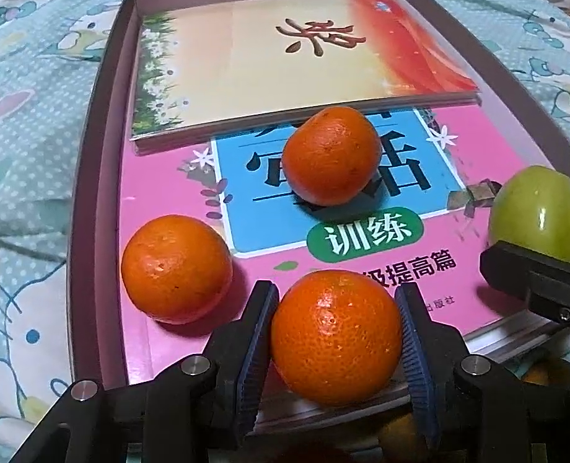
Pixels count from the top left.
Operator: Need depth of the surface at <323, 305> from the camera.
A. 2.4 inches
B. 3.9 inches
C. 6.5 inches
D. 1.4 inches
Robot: B
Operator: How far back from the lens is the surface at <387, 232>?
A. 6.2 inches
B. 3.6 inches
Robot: A
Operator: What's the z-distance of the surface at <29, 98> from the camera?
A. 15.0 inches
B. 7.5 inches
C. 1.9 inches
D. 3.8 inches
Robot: B
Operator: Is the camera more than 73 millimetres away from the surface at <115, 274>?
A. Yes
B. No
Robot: A
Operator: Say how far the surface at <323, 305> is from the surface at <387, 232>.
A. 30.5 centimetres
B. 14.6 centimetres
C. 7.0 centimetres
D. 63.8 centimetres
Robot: C
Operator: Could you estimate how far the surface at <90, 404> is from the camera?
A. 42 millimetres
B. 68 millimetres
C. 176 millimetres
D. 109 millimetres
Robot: B
